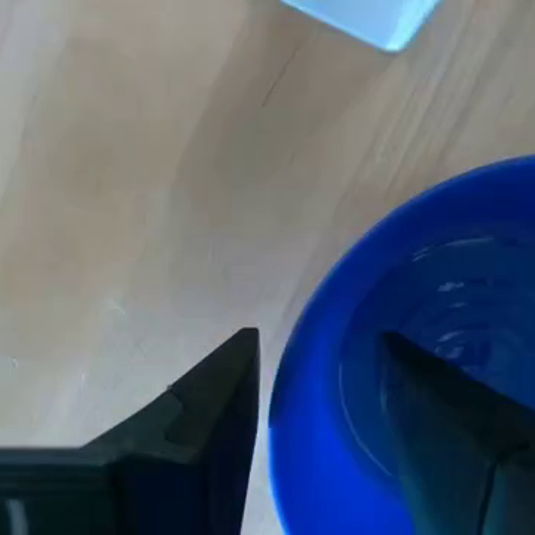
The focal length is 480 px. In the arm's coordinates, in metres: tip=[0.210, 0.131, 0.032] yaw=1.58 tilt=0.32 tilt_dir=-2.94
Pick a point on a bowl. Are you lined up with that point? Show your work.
Bowl: at (503, 297)
Spot straight below the gripper: (326, 345)
Gap right in the image ≈ 0.048 m
Gap up in the image ≈ 0.012 m
Image right, in the arm's axes = (cos(yaw), sin(yaw)) = (cos(1.58), sin(1.58)) = (-0.009, 1.000)
Image up, in the arm's axes = (-sin(yaw), cos(yaw)) = (-1.000, -0.009)
Move = gap right × image right + gap up × image up = 0.048 × (-0.009, 1.000) + 0.012 × (-1.000, -0.009) = (-0.012, 0.048) m
Goal = tip + move = (0.210, 0.131) + (-0.012, 0.048) = (0.198, 0.179) m
Distance to move = √((-0.012)² + 0.048²) = 0.049 m
Lined up (within 0.02 m)? 0.049 ≥ 0.02, so no
